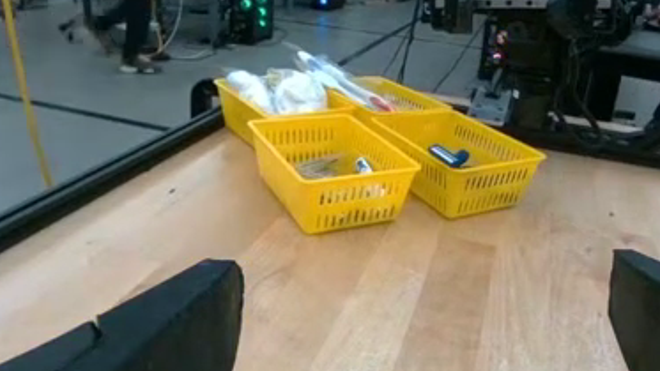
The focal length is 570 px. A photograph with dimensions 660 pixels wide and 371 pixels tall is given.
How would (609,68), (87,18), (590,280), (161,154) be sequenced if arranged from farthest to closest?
(87,18) > (609,68) > (161,154) > (590,280)

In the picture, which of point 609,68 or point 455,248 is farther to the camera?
point 609,68

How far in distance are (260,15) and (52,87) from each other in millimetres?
1850

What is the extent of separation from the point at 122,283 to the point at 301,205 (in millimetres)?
145

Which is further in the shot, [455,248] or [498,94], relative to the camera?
[498,94]

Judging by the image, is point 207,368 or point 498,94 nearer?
point 207,368

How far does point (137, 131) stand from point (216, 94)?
2356 mm

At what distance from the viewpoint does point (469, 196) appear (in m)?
0.516

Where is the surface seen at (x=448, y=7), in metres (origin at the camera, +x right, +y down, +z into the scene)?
(0.119, -0.177, 0.559)

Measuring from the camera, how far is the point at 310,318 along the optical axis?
38.3 cm

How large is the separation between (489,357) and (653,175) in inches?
16.76

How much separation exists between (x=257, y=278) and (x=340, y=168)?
0.635 ft

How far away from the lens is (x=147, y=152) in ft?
1.938

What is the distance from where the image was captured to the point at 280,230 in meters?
0.488

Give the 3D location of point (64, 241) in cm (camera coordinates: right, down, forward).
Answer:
(-20.3, 4.3, 45.6)

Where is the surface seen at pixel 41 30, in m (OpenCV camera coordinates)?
(-2.321, -1.254, 4.749)

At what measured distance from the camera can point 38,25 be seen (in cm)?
489.4

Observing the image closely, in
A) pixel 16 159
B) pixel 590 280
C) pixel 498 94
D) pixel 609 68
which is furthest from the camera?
pixel 16 159

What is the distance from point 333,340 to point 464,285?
0.120 metres

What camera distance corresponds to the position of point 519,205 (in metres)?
0.555

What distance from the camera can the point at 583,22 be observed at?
51.7 cm

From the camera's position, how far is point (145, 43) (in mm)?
4467

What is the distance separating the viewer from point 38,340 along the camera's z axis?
352 millimetres
